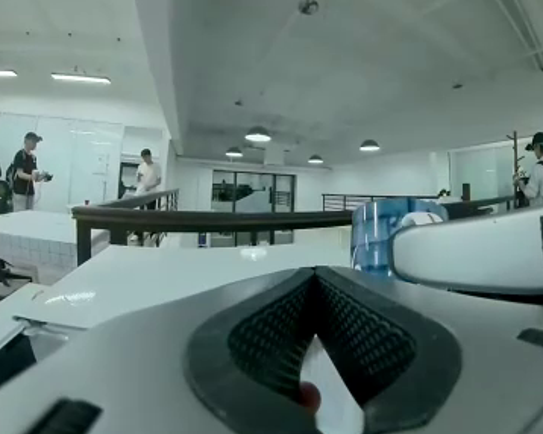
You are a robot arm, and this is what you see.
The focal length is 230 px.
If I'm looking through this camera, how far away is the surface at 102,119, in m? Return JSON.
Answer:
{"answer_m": 3.757}
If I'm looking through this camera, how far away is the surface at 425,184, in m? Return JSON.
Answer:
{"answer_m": 5.025}
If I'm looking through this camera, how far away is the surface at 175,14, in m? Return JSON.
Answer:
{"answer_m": 1.097}
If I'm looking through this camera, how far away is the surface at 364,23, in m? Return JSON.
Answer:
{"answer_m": 2.170}
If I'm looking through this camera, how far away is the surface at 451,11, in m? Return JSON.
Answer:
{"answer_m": 1.566}
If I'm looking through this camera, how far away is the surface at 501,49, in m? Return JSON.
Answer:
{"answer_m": 1.880}
